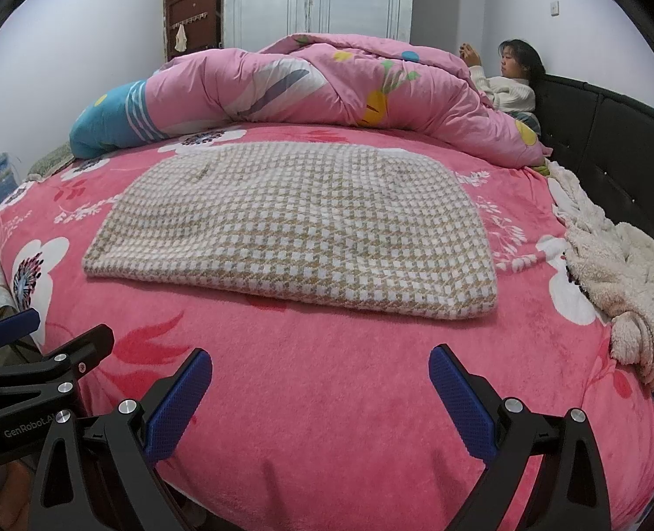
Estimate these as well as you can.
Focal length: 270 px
Query: depth check: the spot at x=110, y=402 vs the spot at x=515, y=231, which is farther
Reply in plain English.
Result: I'd go with the spot at x=515, y=231.
Query: What depth would a depth sensor at the camera report for the spot at x=126, y=345 (centimeters)? Reply in plain English.
Result: About 18.0 cm.
Query: What depth would a depth sensor at the camera report for the spot at x=273, y=229 (centimeters)? Reply in plain English.
Result: Roughly 23.7 cm from the viewpoint.
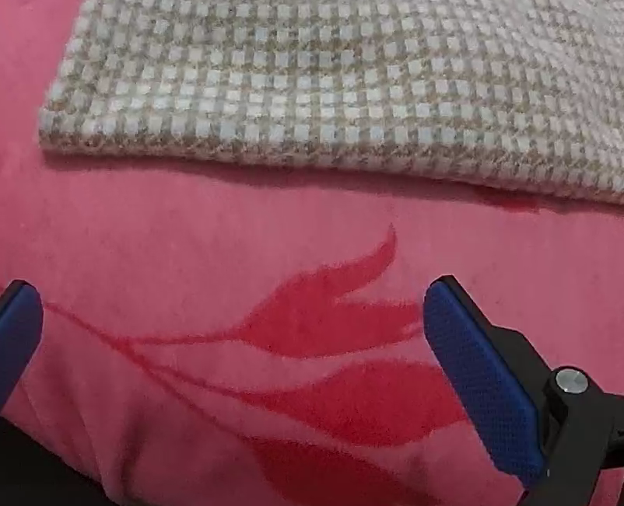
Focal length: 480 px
Query: depth check: the spot at x=487, y=486 vs the spot at x=590, y=414, which is farther
Reply in plain English.
Result: I'd go with the spot at x=487, y=486.
Query: What depth would a depth sensor at the camera report for the spot at x=152, y=477 (centimeters)? Reply in plain English.
Result: About 18.5 cm.
Query: What depth would a depth sensor at the camera report for the spot at x=478, y=94 (centimeters)? Reply in plain English.
Result: Roughly 22.1 cm from the viewpoint.
